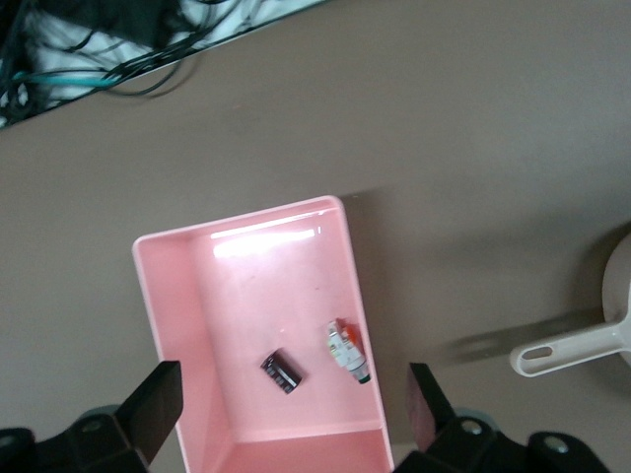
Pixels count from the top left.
I'm trying to tell which is farther from the camera, the point at [162, 270] or the point at [105, 406]. -> point at [105, 406]
Work out how far the pink bin located at [173, 296] is from the camera's viewpoint. [inches] -> 18.7
Which one is more distant from the lens: the point at [544, 154] or the point at [195, 209]? -> point at [195, 209]
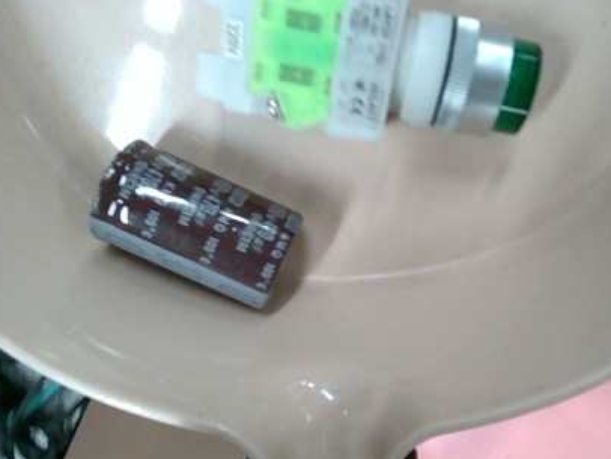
I'm trying to tell which is farther from the camera, the scoop located at [605, 244] or the point at [106, 416]. -> point at [106, 416]
Work out how far the point at [122, 69] is from the camera's viewpoint. [inches] -> 6.7
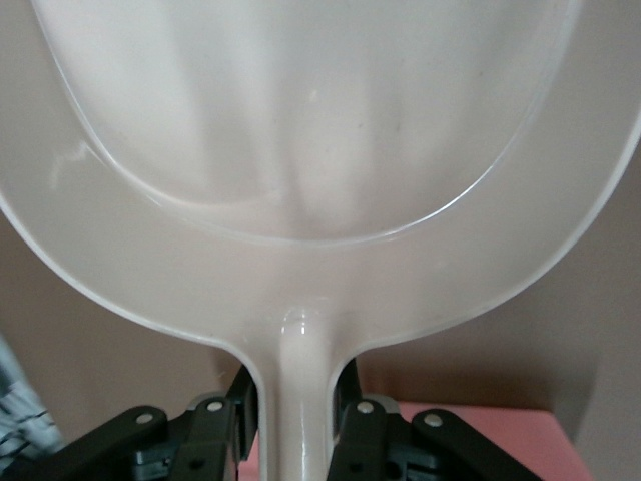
I'm trying to tell which is farther from the camera, the dustpan located at [321, 150] or the bin located at [521, 442]. -> bin
Work out how far the point at [573, 120] is from the camera's viewpoint. [inches] -> 5.5
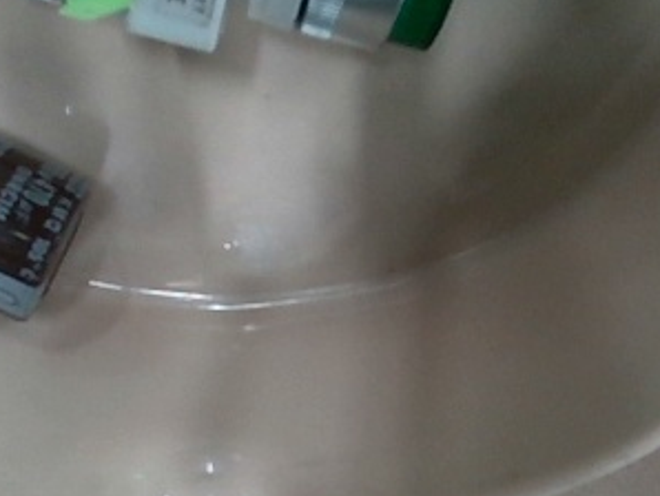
I'm trying to tell which is farther from the camera, the point at [612, 448] or the dustpan located at [497, 324]. -> dustpan located at [497, 324]
Work out how far the point at [244, 109] is from the camera's viewpoint. [inches] -> 6.9
